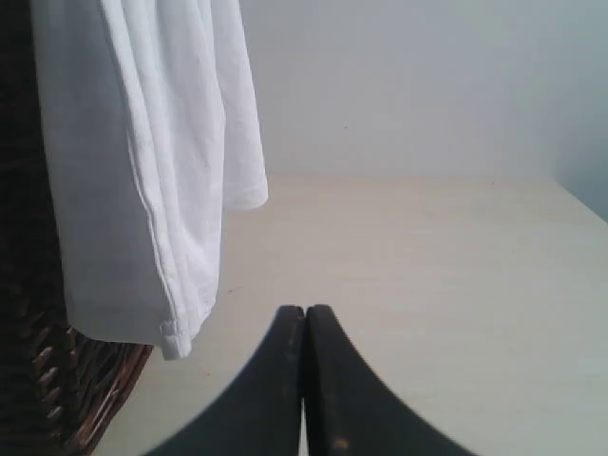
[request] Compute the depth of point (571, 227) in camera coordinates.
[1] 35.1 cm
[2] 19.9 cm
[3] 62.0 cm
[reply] [3] 62.0 cm
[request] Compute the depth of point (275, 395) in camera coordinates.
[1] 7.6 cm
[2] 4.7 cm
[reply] [1] 7.6 cm
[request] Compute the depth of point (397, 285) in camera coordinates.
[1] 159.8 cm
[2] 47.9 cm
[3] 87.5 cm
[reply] [2] 47.9 cm
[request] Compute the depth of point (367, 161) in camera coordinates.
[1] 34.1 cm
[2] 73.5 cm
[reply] [2] 73.5 cm
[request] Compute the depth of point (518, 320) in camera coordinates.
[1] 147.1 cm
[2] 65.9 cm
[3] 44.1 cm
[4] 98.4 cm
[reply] [3] 44.1 cm
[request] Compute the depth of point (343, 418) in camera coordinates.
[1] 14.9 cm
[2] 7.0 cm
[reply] [2] 7.0 cm
